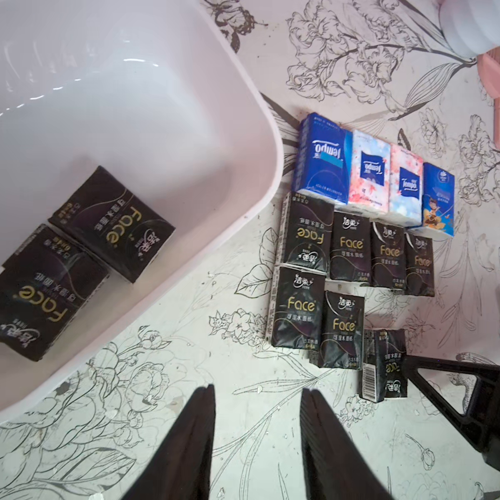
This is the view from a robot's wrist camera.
Question: How would the gripper need to translate, in its own coordinates, for its tips to touch the storage box near x=175, y=86? (Unit: mm)
Answer: 71 millimetres left; 93 millimetres up; 205 millimetres forward

